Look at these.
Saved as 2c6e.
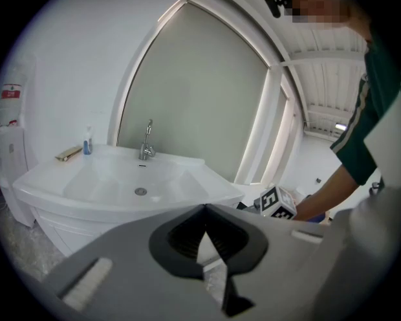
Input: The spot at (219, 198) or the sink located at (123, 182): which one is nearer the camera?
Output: Looks like the spot at (219, 198).
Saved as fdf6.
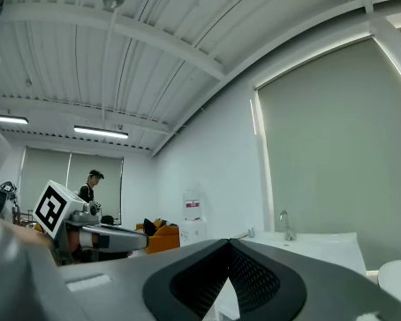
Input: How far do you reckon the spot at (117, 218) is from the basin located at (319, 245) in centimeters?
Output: They're about 485.2 cm apart.
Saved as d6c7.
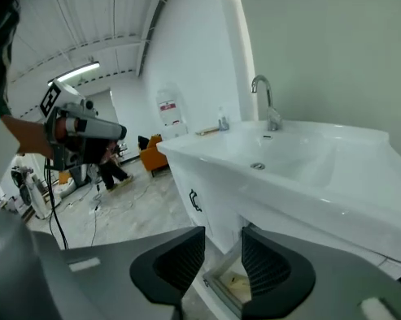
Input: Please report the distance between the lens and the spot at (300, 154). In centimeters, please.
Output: 39.3 cm from the camera.
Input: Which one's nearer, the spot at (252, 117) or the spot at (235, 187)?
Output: The spot at (235, 187) is closer to the camera.
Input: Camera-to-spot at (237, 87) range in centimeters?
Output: The depth is 68.8 cm.
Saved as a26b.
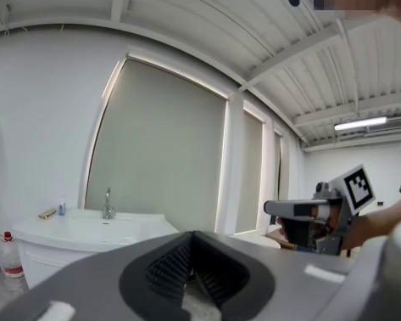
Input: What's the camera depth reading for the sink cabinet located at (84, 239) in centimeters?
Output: I'd say 58.7 cm.
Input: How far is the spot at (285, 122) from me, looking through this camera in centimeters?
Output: That's 265.2 cm.
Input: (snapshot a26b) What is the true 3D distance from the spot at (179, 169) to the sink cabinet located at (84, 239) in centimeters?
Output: My estimate is 108.1 cm.
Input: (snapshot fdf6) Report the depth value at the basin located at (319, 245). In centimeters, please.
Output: Maybe 56.3 cm.
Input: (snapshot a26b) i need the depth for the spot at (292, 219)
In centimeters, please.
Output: Maybe 18.6 cm.
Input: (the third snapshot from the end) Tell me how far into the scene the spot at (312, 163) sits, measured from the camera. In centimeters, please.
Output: Roughly 87.7 cm from the viewpoint.
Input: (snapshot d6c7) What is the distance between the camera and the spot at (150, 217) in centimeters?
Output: It's roughly 129.8 cm from the lens.
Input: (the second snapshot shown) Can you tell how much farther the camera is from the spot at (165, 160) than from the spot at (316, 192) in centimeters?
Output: by 289.8 cm
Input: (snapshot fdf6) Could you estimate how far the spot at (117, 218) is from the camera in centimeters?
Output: Roughly 378.3 cm.
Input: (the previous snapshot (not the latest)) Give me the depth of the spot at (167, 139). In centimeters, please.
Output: Roughly 157.3 cm from the viewpoint.
